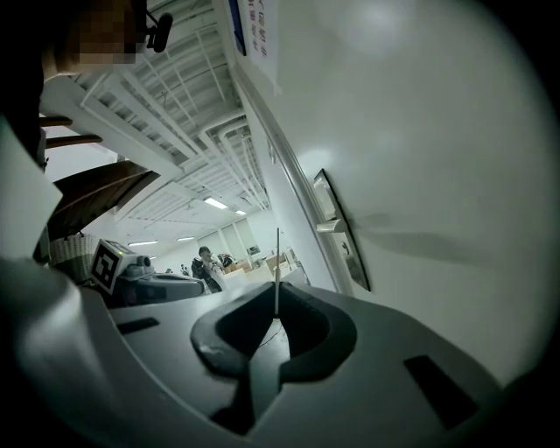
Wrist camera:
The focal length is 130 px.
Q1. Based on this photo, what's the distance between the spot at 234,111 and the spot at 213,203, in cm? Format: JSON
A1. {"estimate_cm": 247.9}

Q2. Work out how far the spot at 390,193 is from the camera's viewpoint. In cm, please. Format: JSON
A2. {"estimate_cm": 14.4}

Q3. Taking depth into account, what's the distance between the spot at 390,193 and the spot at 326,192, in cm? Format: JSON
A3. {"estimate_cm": 17.1}

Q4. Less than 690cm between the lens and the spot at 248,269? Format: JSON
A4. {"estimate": true}

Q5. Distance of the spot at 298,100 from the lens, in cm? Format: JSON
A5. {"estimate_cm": 23.3}

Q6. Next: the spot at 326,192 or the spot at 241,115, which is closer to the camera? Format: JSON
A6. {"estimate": "spot at 326,192"}

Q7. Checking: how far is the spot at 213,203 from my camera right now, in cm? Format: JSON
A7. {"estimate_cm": 310.7}

